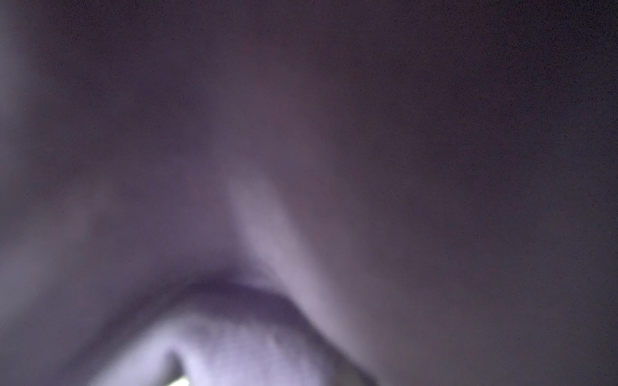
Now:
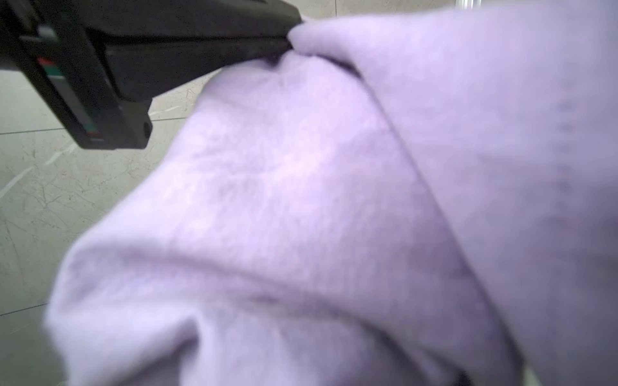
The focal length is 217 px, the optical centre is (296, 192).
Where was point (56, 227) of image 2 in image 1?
out of view
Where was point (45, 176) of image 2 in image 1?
out of view
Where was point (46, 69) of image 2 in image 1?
out of view
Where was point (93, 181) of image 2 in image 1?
out of view
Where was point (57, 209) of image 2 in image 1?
out of view
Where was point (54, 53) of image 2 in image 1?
out of view
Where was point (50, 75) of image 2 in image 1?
out of view
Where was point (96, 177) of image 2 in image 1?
out of view
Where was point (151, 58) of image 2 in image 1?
out of view
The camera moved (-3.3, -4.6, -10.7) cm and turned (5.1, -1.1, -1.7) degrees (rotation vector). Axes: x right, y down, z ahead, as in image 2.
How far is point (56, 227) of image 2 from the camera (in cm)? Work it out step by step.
In image 1: out of view, so can't triangulate
Depth ≈ 34.1 cm
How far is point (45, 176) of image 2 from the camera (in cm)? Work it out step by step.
In image 1: out of view, so can't triangulate
Depth ≈ 32.8 cm
